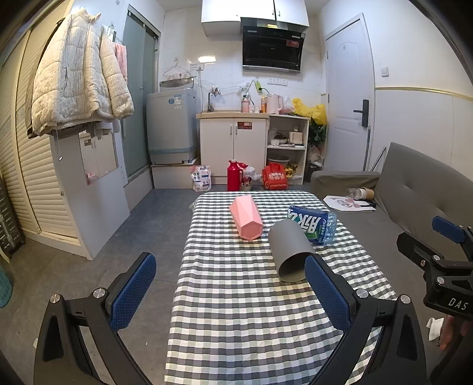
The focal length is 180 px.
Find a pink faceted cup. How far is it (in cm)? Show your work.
Pixel: (246, 218)
Endpoints: (234, 222), (259, 213)
Apparent span = √((259 − 234)² + (222 − 213)²) = 27 px
Real span ≈ 5.5 cm
Depth = focal length × real span / apparent span = 180 × 5.5 / 27 = 36.7 cm
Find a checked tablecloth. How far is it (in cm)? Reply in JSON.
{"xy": [236, 311], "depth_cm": 22.9}
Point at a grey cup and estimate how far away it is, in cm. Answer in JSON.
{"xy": [288, 253], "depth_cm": 25.3}
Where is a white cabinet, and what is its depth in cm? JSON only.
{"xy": [89, 189], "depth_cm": 90.3}
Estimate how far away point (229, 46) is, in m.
1.63
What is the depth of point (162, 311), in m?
0.68
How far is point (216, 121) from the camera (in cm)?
173.7
